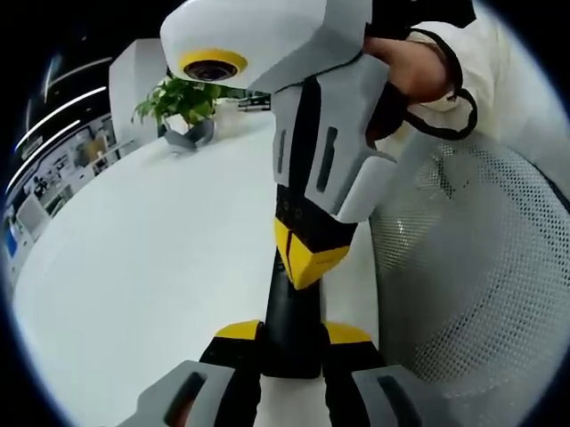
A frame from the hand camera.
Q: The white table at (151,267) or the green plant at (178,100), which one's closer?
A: the white table
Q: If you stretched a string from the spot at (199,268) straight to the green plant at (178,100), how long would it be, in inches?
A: 23.2 inches
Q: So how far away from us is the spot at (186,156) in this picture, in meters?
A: 0.438 meters
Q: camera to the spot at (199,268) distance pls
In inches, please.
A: 6.5 inches
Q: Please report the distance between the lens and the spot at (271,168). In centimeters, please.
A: 33.5 centimeters
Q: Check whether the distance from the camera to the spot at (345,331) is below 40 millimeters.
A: no
